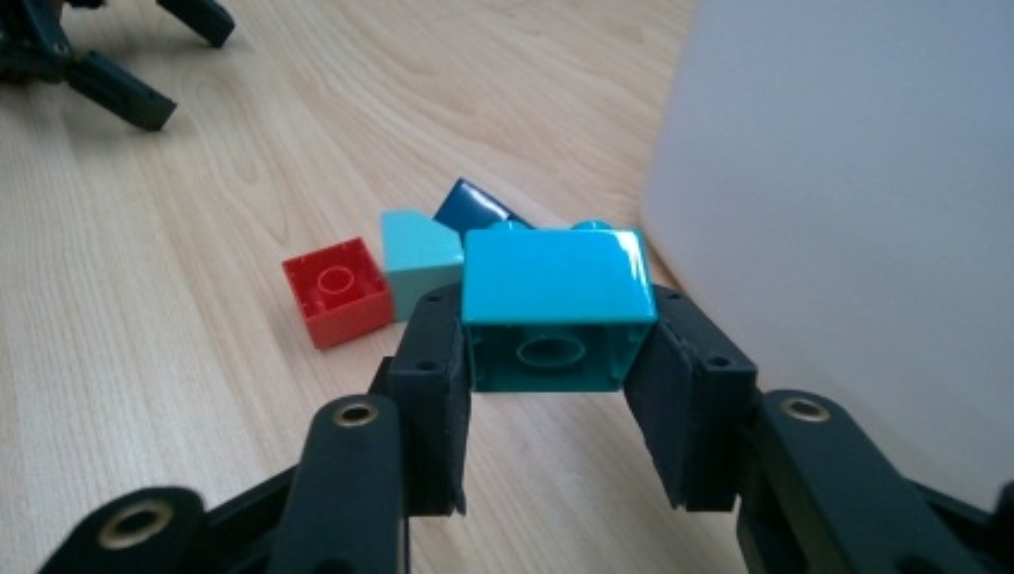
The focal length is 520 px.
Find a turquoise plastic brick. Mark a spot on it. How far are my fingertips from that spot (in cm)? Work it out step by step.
Where the fingertips would meet: pixel (547, 327), depth ≈ 11.2 cm
Turquoise plastic brick: pixel (558, 300), depth ≈ 8.7 cm
Forward = object depth − fingertip depth = 8.7 − 11.2 = -2.5 cm
Right of the fingertips ≈ 0.0 cm
Down from the fingertips ≈ -0.6 cm
Distance = √(forward² + right² + down²) = √((-2.5)² + 0.0² + (-0.6)²) = 2.6 cm
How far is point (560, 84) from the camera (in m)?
0.334
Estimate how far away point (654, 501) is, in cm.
17.1
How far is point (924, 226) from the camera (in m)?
0.117
